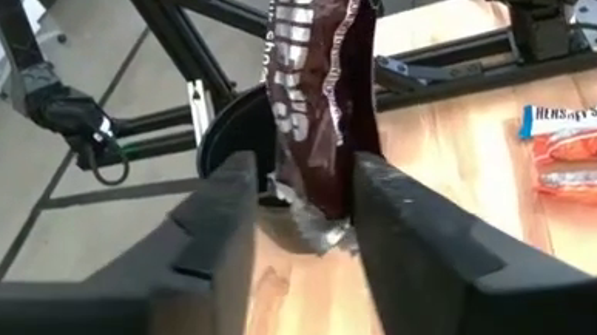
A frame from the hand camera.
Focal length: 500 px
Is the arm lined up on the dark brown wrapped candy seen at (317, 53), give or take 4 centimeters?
yes
